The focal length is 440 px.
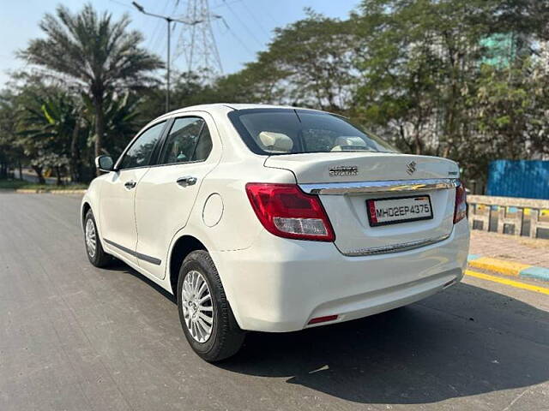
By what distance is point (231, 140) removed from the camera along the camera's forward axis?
2922 millimetres

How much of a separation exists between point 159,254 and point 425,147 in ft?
60.3

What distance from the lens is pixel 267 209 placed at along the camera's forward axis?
2355 millimetres

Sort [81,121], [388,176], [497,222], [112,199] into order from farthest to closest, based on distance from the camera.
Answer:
[81,121], [497,222], [112,199], [388,176]

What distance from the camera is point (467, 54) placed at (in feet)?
53.5

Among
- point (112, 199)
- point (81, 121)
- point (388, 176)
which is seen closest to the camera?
point (388, 176)

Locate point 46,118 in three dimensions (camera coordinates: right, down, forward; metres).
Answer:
(-14.77, -5.65, 28.44)

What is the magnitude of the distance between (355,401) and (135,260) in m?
2.32

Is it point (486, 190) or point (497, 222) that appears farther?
point (486, 190)

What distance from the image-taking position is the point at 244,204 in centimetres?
245

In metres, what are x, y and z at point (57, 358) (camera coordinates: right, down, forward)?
(-1.45, 1.02, 2.93)

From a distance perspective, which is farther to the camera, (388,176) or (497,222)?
(497,222)

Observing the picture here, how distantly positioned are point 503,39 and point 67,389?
17964 millimetres

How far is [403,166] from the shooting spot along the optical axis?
8.97 ft

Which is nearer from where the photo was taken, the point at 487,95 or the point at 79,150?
the point at 487,95

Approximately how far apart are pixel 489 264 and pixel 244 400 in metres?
4.05

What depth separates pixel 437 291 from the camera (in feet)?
9.86

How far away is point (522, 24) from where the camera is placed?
15.5m

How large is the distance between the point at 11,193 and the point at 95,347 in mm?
25209

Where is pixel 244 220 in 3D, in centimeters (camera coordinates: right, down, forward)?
(-17, 8, 244)

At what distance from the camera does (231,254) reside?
2.51 meters

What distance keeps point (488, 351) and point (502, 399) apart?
64 cm

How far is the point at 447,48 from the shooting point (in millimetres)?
16250
